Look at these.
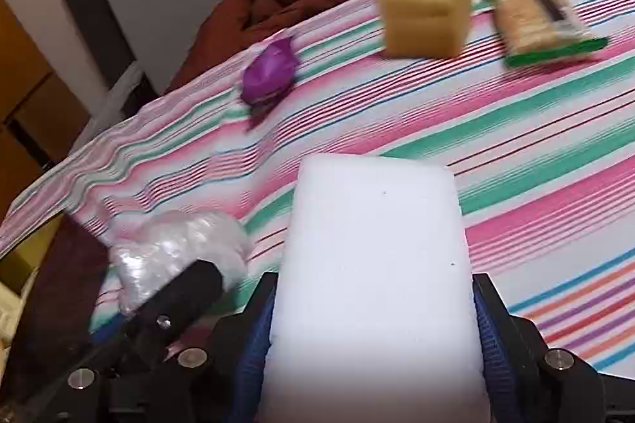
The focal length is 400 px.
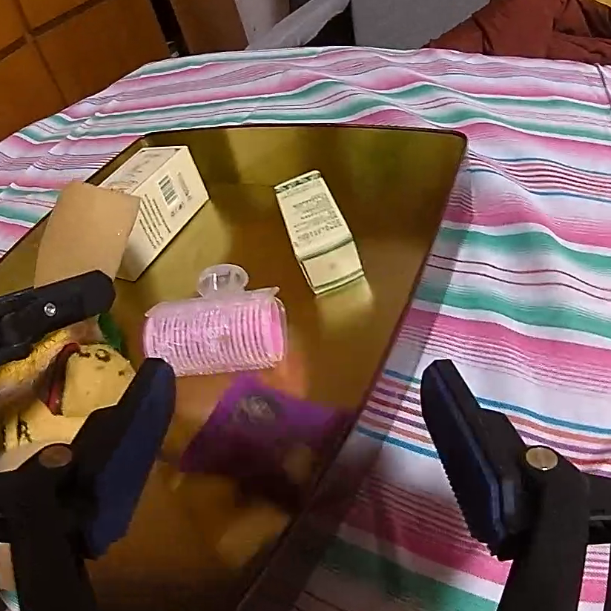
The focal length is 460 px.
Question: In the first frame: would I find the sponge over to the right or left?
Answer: Right.

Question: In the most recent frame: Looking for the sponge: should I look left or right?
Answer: Left.

